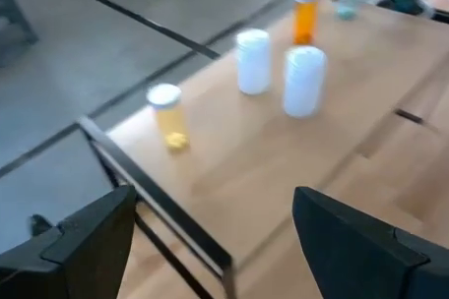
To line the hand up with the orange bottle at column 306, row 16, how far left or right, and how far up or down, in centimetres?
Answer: 12.3 cm right and 7.2 cm up
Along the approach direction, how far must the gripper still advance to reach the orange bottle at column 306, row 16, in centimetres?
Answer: about 30.5 cm
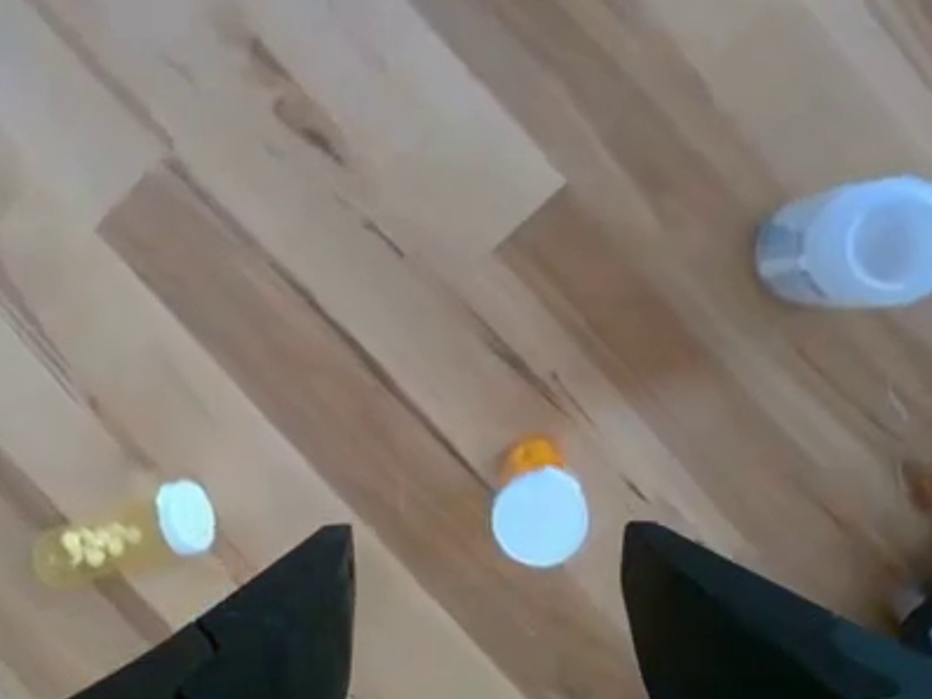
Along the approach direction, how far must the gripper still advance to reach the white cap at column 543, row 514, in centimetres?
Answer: about 9.1 cm
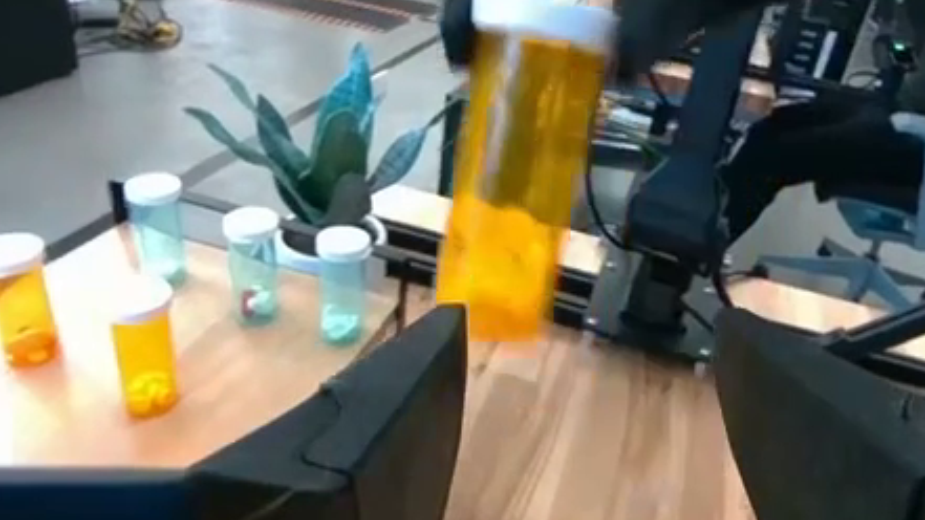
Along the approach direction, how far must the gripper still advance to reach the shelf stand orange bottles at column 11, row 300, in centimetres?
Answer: about 18.2 cm
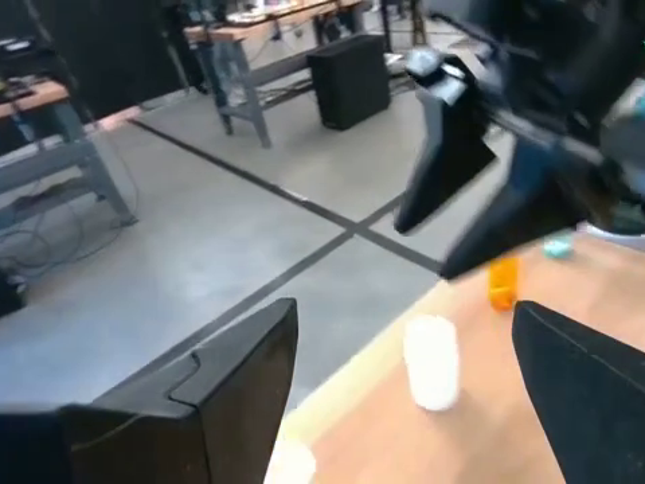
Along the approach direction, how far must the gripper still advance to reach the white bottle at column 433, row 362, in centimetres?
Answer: about 13.4 cm
